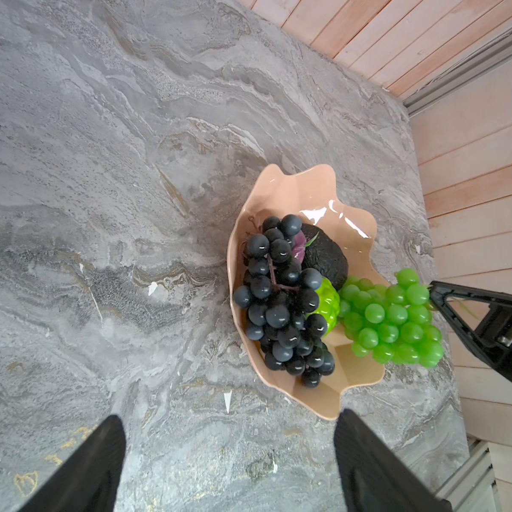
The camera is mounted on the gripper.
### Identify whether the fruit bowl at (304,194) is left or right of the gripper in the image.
Right

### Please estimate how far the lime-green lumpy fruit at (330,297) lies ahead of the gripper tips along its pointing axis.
Approx. 18.0 centimetres

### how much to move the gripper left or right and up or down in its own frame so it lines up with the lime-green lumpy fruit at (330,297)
Right by 10.3 centimetres / down by 6.9 centimetres

